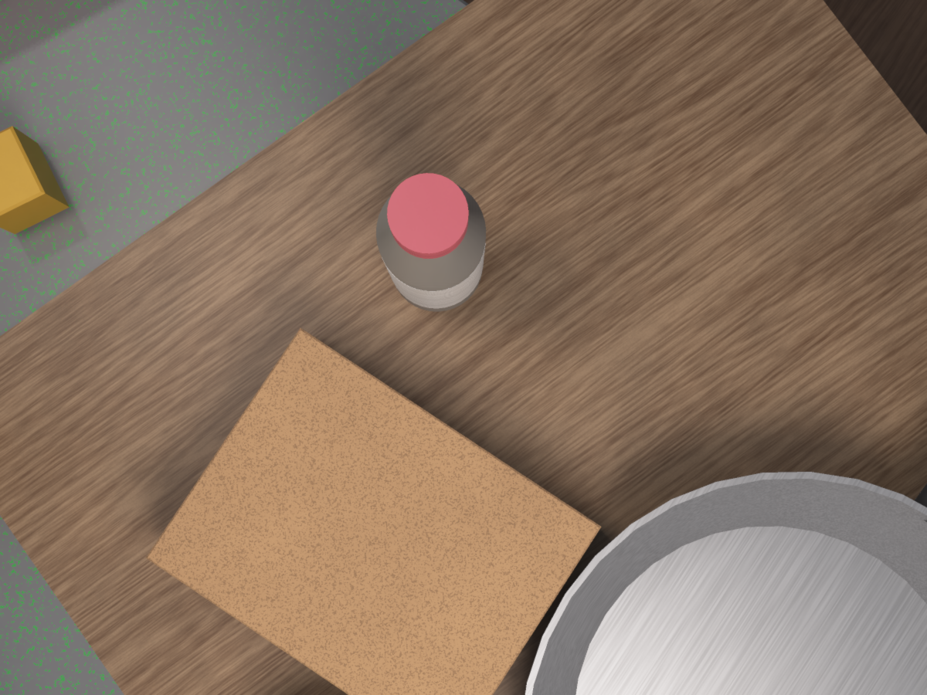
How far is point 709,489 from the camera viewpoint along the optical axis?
1.669ft

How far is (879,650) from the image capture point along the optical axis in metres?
0.544

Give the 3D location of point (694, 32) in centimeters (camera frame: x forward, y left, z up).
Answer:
(57.0, -11.3, 15.5)

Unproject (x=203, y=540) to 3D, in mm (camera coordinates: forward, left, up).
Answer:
(509, 114, -84)

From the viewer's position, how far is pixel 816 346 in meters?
0.559

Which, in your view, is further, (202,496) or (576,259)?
(576,259)

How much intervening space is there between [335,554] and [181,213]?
184mm

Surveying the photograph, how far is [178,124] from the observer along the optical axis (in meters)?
0.568

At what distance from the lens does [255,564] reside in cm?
50.8

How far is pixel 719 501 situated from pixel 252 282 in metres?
0.243

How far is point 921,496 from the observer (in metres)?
0.517

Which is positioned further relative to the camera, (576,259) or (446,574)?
(576,259)

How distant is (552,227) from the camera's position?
563 millimetres

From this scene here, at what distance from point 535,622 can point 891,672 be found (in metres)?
0.175

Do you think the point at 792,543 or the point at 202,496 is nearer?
the point at 202,496

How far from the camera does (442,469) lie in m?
0.511

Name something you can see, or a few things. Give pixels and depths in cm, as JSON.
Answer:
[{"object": "box", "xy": [371, 535], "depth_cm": 50.9}]
